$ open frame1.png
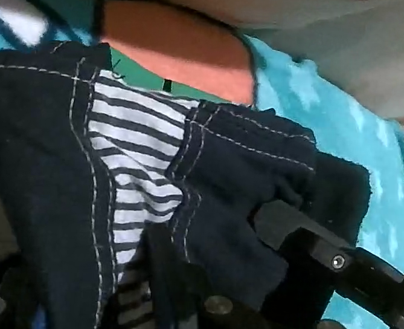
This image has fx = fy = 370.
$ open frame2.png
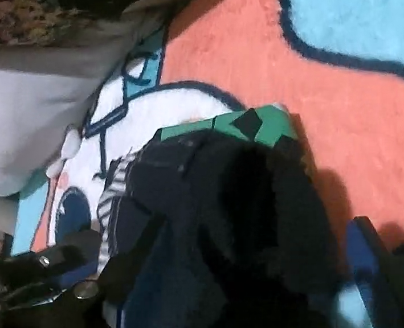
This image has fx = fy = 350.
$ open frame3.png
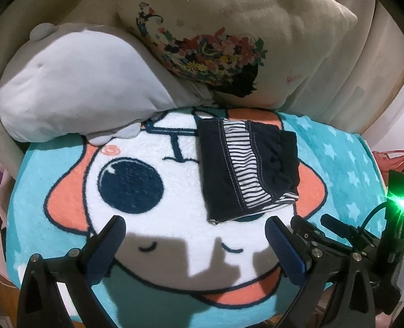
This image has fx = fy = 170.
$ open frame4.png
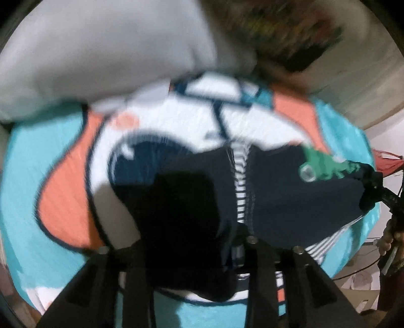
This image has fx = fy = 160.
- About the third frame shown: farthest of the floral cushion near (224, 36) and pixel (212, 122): pixel (212, 122)
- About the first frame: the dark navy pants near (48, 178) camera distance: 10.0 cm
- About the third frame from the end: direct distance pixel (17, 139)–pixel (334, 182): 35.7 cm
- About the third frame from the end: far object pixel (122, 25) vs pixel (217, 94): pixel (122, 25)
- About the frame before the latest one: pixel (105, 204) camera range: 19.6 cm
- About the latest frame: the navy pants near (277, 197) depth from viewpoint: 14.6 cm
